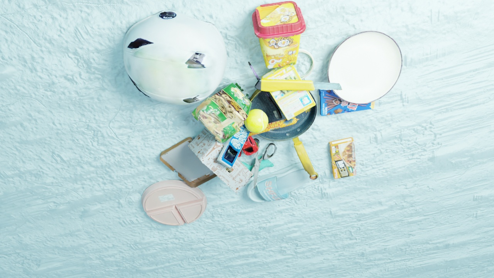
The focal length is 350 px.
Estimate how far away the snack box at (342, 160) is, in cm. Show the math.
Opposite edges: (341, 139), (345, 177)
True span parallel to the image plane: about 12.3 cm
Span in pixels = sqrt((345 - 341)^2 + (177 - 139)^2) = 38 px
Distance from the camera = focal length * true span / span in pixels = 350 * 12.3 / 38 = 113.3 cm
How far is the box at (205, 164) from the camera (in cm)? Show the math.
Opposite edges: (181, 141), (236, 192)
True span parallel to the image plane: about 23.1 cm
Span in pixels = sqrt((236 - 181)^2 + (192 - 141)^2) = 75 px
Distance from the camera = focal length * true span / span in pixels = 350 * 23.1 / 75 = 107.8 cm
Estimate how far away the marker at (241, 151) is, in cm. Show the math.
Opposite edges: (243, 125), (240, 156)
True span parallel to the image plane: about 9.8 cm
Span in pixels = sqrt((243 - 240)^2 + (156 - 125)^2) = 31 px
Distance from the camera = focal length * true span / span in pixels = 350 * 9.8 / 31 = 110.6 cm
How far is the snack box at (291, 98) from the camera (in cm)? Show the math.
Opposite edges: (274, 69), (300, 113)
True span parallel to the image plane: about 13.4 cm
Span in pixels = sqrt((300 - 274)^2 + (113 - 69)^2) = 51 px
Distance from the camera = focal length * true span / span in pixels = 350 * 13.4 / 51 = 92.0 cm
